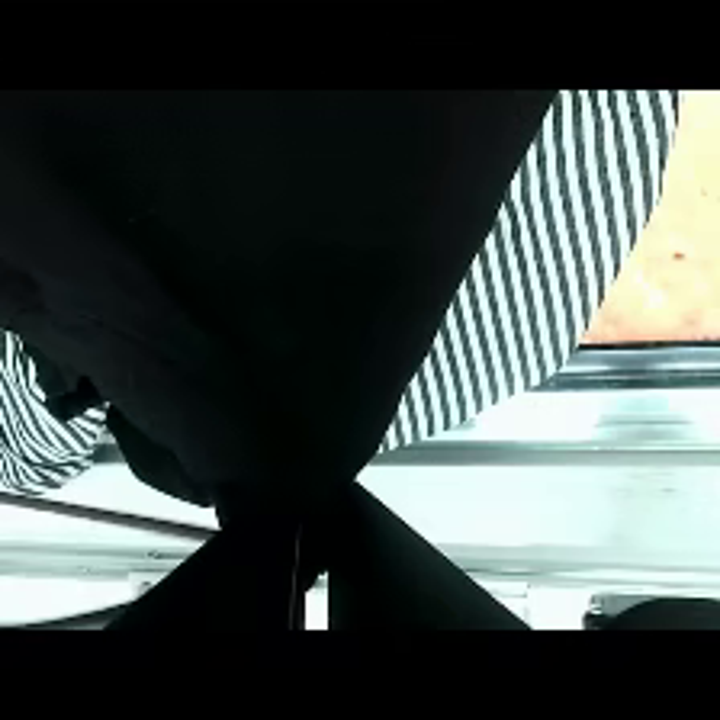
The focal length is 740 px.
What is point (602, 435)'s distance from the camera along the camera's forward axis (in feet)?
1.363

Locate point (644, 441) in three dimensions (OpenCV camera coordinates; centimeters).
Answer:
(18.5, 2.4, 41.1)

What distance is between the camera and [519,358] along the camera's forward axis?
40.2 centimetres

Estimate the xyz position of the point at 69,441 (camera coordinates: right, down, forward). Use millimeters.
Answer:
(-155, 28, 471)

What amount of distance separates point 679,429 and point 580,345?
0.074 metres

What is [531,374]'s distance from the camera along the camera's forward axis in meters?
0.405

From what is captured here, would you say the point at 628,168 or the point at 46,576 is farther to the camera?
the point at 46,576

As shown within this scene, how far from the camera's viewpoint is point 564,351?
1.299ft

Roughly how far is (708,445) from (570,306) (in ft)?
0.366

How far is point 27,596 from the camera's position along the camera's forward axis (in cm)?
61.5

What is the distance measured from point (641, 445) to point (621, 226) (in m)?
0.127

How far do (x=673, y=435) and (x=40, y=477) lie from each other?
1.301 feet

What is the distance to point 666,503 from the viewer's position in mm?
427

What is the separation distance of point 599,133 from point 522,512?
22.4 centimetres

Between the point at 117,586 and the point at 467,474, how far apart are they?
300 mm

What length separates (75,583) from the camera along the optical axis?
59.5 cm

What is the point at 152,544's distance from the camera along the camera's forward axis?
54.9 cm

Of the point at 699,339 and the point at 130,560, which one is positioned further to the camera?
the point at 130,560

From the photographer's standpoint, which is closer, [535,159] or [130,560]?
[535,159]

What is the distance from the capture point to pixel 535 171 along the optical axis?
35.0 centimetres

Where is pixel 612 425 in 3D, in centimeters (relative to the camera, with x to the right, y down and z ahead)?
(16.7, 1.5, 41.1)
